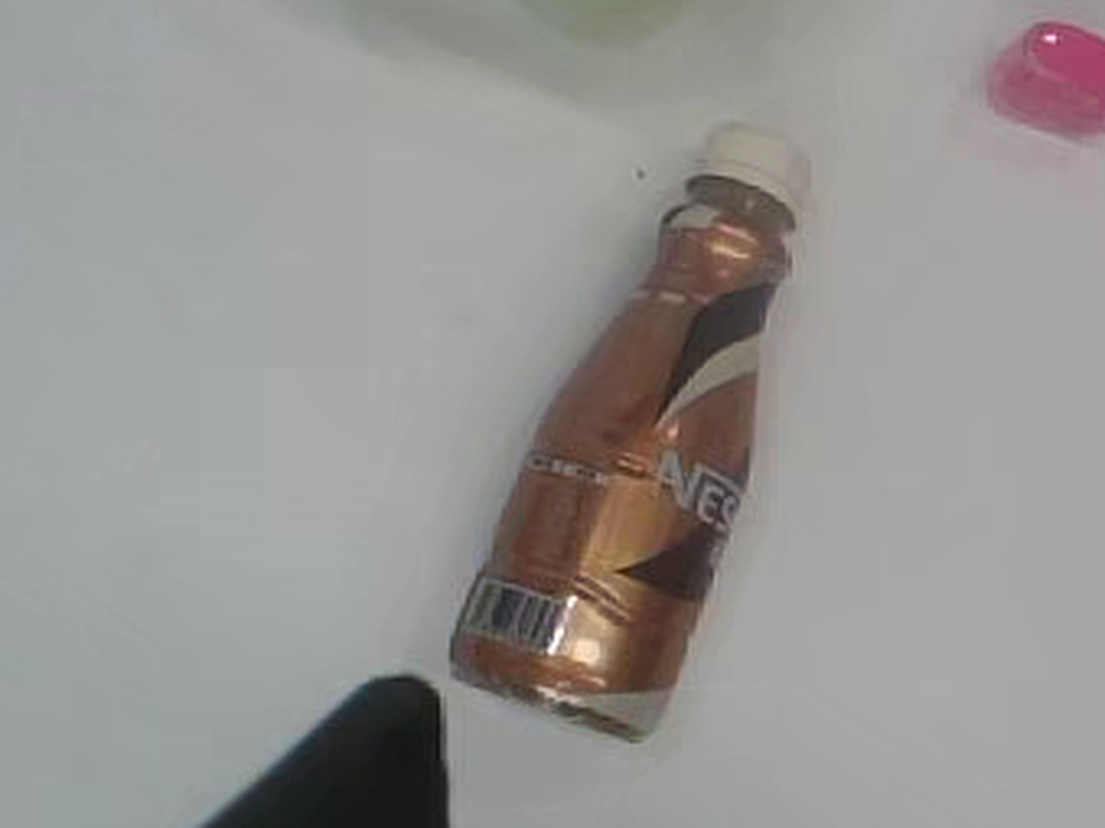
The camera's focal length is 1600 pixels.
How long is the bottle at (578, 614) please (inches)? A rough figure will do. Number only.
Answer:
6
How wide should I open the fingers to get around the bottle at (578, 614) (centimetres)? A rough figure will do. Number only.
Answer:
5
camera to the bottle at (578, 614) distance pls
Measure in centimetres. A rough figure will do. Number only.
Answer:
39
